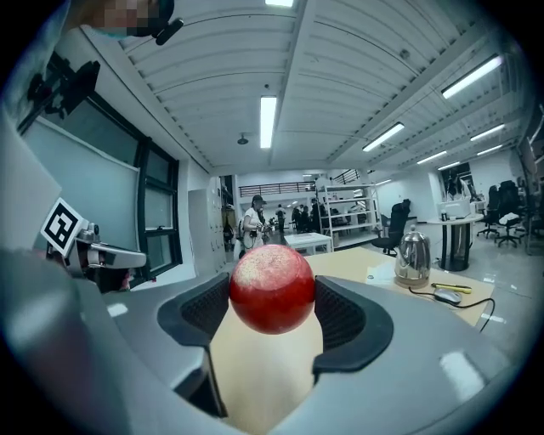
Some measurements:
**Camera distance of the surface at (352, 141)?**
Approx. 2.58 m

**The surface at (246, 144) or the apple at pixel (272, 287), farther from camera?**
The surface at (246, 144)

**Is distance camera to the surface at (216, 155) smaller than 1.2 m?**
No

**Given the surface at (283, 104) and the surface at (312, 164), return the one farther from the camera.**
The surface at (312, 164)

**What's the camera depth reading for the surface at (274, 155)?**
Approx. 3.01 m

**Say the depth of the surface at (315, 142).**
Approx. 2.83 m

